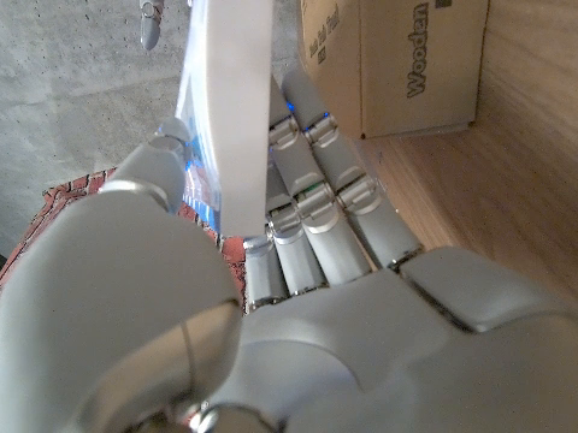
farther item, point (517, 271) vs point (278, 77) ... point (278, 77)
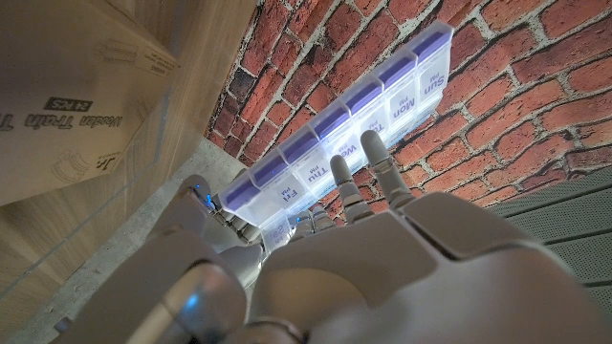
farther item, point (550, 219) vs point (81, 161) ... point (550, 219)
